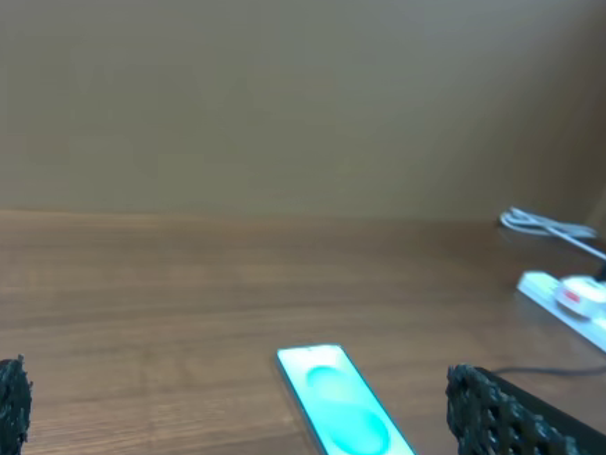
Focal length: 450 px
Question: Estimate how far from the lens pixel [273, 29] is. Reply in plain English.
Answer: Close to 58.4 cm.

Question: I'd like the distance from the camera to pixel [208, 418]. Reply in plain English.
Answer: It's about 33.7 cm away.

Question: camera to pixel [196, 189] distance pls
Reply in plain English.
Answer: I'd say 64.3 cm.

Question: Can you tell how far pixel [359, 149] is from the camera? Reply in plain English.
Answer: That's 72.9 cm.

